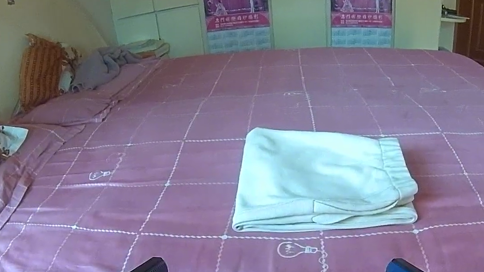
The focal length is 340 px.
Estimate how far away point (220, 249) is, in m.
0.50
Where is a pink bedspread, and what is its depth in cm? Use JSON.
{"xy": [478, 123], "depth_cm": 76.1}
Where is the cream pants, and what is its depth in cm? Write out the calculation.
Position in the image: (322, 181)
Opposite edges: (238, 179), (417, 184)
Size in the image = √((417 − 238)² + (184 − 179)²) = 179 px
Physical size ≈ 30.1 cm
Depth = focal length × physical size ÷ size in the image = 340 × 30.1 ÷ 179 = 57.2 cm
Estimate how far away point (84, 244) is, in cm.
51.4
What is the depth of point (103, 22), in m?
1.65
